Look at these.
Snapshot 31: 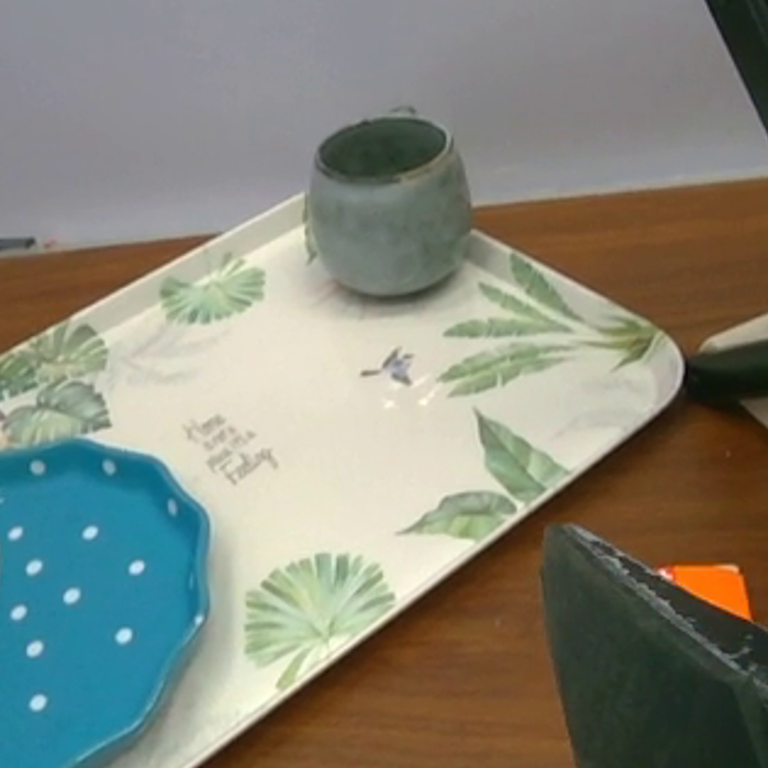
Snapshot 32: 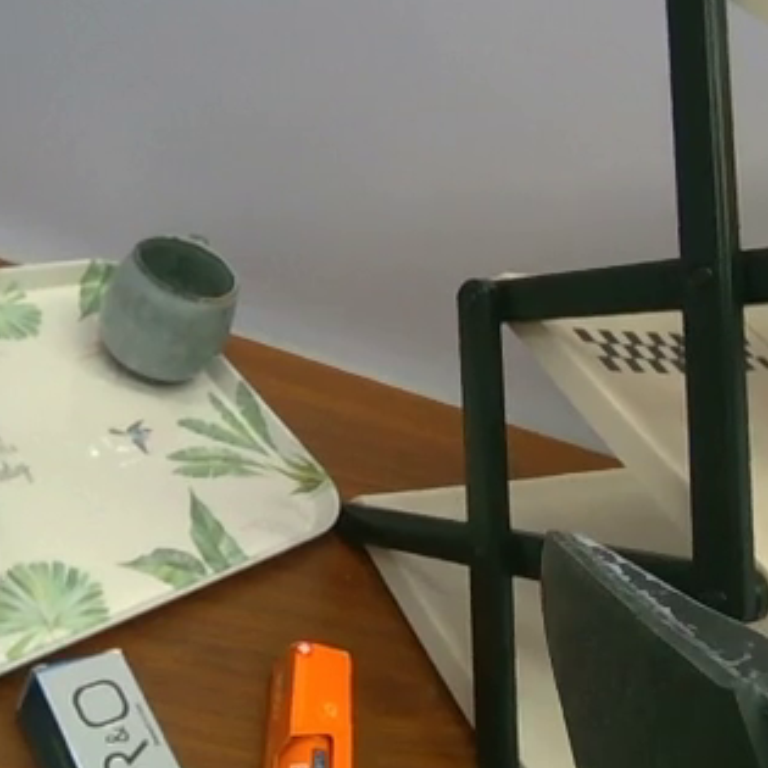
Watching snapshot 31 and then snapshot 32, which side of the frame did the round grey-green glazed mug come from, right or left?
right
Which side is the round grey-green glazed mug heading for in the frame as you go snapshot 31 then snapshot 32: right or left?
left
